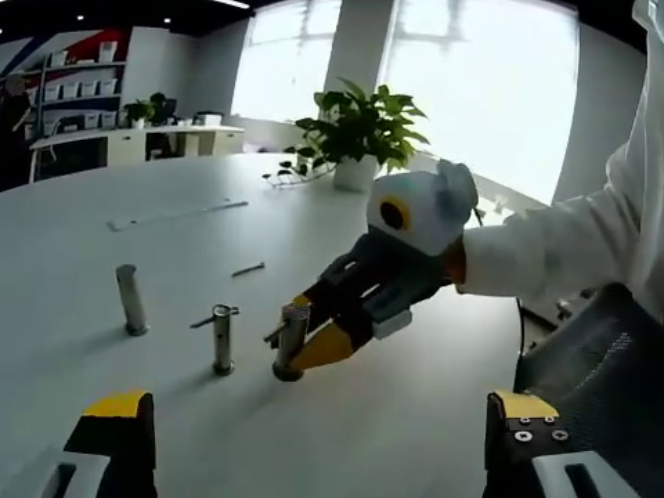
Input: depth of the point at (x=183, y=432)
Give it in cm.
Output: 15.3cm
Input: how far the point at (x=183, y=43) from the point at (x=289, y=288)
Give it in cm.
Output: 583.5cm
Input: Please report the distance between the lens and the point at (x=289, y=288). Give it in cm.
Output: 34.8cm
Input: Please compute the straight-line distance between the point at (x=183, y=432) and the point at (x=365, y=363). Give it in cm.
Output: 17.2cm
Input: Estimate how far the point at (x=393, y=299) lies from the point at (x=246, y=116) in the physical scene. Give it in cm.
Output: 414.1cm
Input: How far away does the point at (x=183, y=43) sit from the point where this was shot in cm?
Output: 387.7cm
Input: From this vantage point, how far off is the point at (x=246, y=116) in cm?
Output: 369.2cm
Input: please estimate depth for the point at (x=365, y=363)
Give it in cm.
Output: 26.0cm
